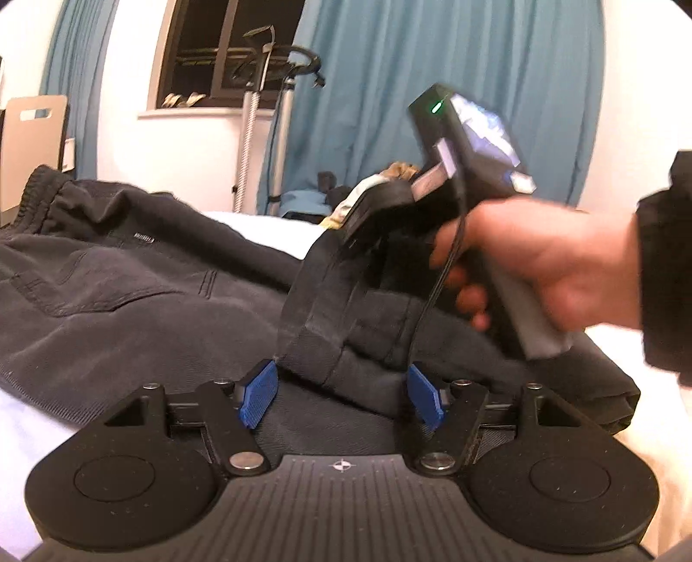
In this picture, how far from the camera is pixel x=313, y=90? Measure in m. 1.179
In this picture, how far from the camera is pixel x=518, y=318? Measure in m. 0.146
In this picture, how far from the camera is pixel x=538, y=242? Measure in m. 0.128
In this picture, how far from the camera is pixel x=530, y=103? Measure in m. 1.268
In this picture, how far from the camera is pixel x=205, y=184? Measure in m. 1.384
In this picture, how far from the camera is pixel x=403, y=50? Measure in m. 1.131
